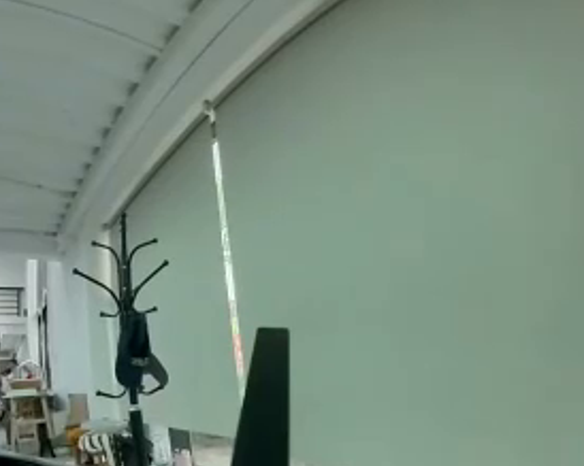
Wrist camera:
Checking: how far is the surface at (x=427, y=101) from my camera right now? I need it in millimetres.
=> It's 1155mm away.
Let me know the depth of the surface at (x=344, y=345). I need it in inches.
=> The surface at (x=344, y=345) sits about 45.1in away.
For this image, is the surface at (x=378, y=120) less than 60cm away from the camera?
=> No.
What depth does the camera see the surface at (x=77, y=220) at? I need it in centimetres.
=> Roughly 309.0cm from the viewpoint.
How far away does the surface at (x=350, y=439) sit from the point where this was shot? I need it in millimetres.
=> It's about 1019mm away.
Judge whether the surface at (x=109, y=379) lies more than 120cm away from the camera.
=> Yes.
